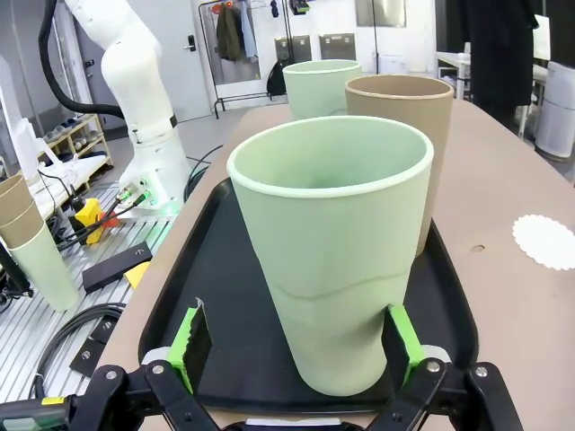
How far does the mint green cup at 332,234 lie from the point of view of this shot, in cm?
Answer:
9.9 cm
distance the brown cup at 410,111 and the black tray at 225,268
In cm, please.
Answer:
22.3 cm
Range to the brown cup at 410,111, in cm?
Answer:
19.9 cm
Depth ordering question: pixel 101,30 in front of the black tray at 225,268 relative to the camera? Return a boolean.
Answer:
false
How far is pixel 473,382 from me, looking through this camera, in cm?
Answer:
8.1 cm
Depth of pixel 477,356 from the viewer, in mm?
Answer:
193 mm
